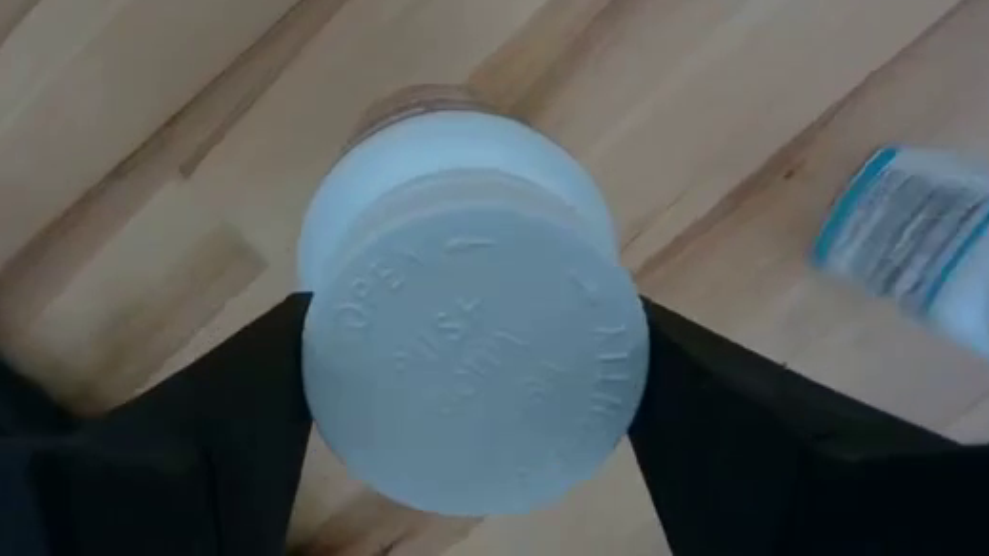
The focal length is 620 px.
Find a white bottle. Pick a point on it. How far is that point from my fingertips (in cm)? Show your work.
Where the fingertips would meet: at (469, 326), depth ~ 11.0 cm
White bottle: at (917, 238), depth ~ 18.0 cm
Forward = object depth - fingertip depth = 18.0 - 11.0 = 7.0 cm
Right of the fingertips ~ 13.9 cm
Down from the fingertips ~ -1.3 cm
Total distance = sqrt(forward**2 + right**2 + down**2) = sqrt(7.0**2 + 13.9**2 + (-1.3)**2) = 15.6 cm
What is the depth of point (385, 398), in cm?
8.7
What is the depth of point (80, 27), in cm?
19.6
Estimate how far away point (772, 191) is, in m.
0.215
